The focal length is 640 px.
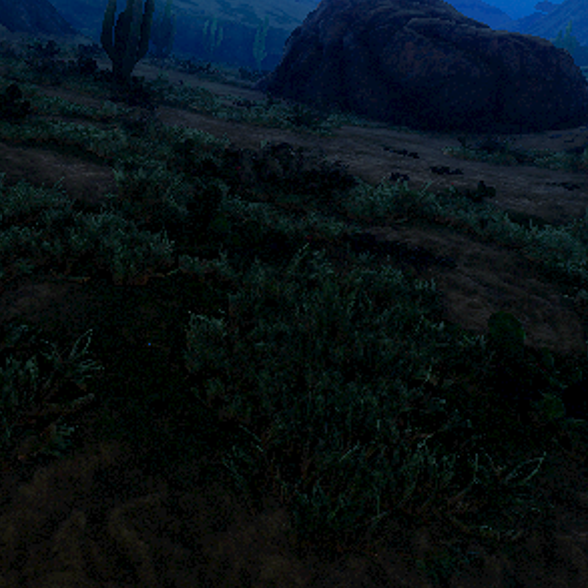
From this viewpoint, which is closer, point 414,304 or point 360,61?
point 414,304

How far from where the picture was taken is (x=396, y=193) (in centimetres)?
785

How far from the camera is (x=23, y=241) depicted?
381cm

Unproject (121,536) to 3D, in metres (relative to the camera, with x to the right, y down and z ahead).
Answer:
(-0.54, 0.72, 2.11)

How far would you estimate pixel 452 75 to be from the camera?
750 inches

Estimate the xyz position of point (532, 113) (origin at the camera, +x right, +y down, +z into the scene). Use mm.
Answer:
(6776, -5335, 18847)

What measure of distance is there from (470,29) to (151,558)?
66.8ft

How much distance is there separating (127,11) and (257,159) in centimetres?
922

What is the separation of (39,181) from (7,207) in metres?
1.52

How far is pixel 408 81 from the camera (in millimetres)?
19694

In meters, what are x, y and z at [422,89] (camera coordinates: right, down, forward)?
(3.92, -6.39, 19.56)

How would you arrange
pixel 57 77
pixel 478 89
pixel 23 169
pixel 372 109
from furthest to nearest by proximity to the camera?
pixel 372 109 > pixel 478 89 > pixel 57 77 > pixel 23 169

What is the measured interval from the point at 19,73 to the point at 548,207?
33.9 feet

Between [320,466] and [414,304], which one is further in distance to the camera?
[414,304]

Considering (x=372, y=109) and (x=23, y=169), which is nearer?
(x=23, y=169)

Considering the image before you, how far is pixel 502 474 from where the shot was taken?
119 inches

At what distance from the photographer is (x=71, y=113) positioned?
9.50 m

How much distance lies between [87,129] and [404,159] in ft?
20.8

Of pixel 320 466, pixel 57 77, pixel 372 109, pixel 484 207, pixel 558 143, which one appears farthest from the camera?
pixel 372 109

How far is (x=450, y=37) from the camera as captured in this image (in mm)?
19395

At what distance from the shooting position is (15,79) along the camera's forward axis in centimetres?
1217

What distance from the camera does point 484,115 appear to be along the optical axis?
18981mm

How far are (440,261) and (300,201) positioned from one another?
5.58 feet
